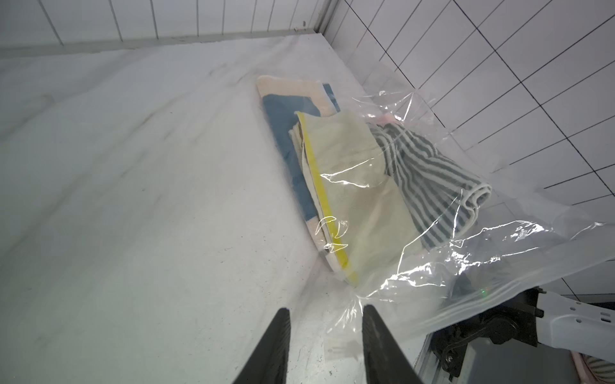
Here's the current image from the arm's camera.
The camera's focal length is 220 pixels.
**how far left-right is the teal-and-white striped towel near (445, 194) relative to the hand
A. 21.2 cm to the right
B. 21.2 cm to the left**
A

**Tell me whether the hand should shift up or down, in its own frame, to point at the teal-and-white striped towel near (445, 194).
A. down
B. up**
A

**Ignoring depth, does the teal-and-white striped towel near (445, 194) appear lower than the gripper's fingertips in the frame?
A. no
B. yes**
A

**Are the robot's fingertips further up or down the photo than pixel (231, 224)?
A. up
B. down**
B

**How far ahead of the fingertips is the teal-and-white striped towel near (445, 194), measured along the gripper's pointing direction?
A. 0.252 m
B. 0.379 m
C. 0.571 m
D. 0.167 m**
A

